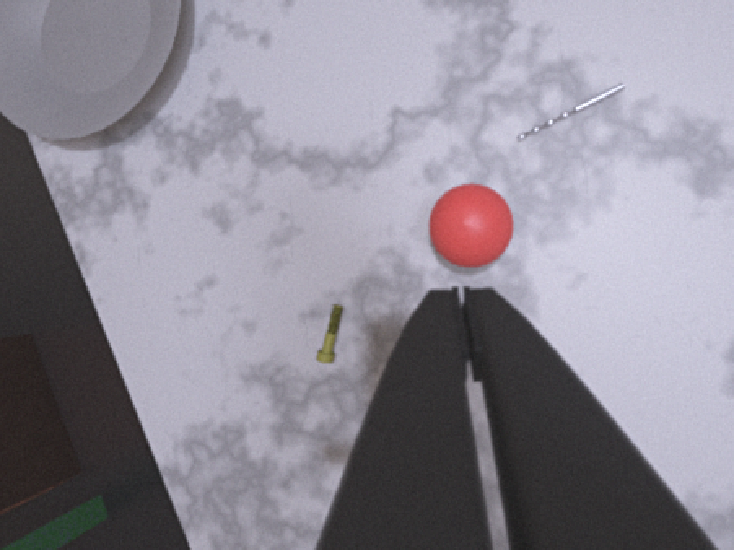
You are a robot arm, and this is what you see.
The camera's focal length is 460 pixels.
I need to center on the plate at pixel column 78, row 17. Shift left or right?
left
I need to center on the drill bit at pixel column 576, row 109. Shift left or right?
right
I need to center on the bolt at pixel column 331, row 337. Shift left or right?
left
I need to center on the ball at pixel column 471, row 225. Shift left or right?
right
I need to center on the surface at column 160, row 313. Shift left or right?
left
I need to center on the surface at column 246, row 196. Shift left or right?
left
